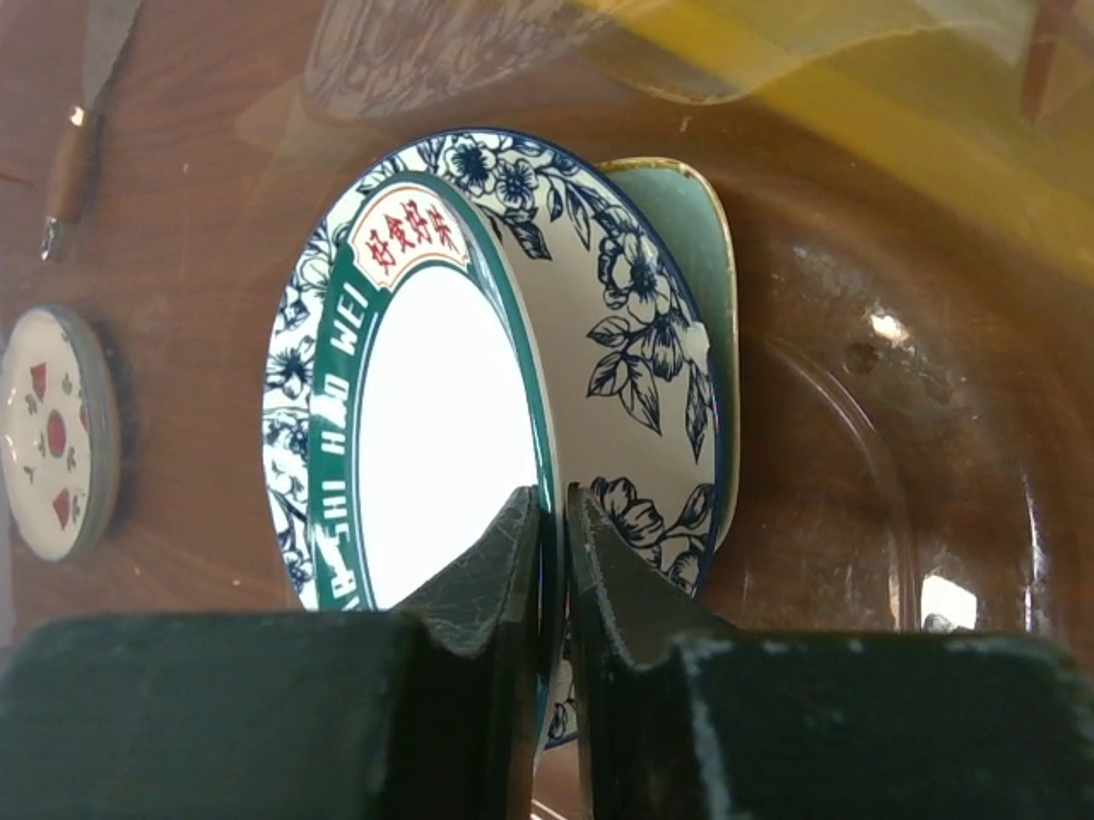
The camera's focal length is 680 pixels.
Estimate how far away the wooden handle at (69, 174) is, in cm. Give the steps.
True size ≈ 8.4 cm
Edge pixels: (58, 220), (85, 112)
Size in the image = √((85 - 58)² + (220 - 112)²) = 111 px
Distance from the camera = focal length · true size / size in the image = 680 · 8.4 / 111 = 51.5 cm
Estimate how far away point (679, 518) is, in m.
0.191
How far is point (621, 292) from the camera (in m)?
0.205
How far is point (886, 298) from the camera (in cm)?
19.7
